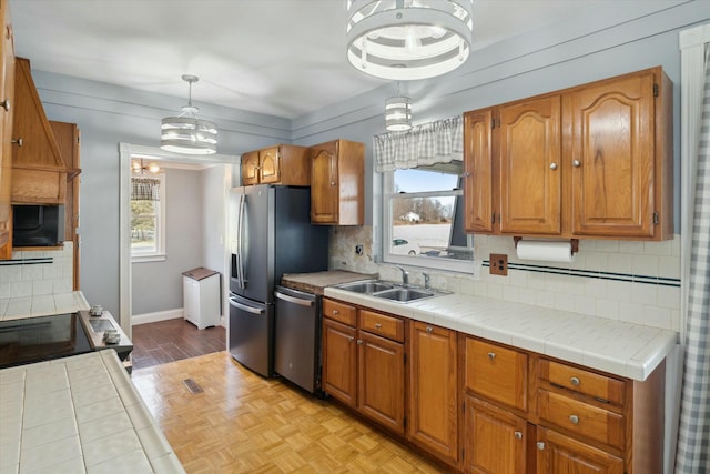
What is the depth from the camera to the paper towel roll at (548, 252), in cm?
224.8
